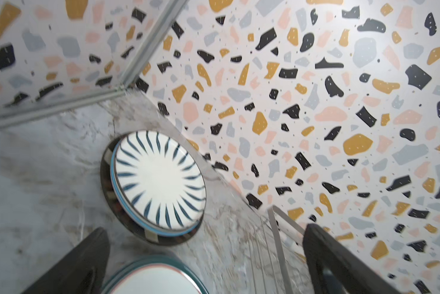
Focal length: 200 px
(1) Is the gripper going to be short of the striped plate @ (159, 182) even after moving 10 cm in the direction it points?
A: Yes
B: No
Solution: A
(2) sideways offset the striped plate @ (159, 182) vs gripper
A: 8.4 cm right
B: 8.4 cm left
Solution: B
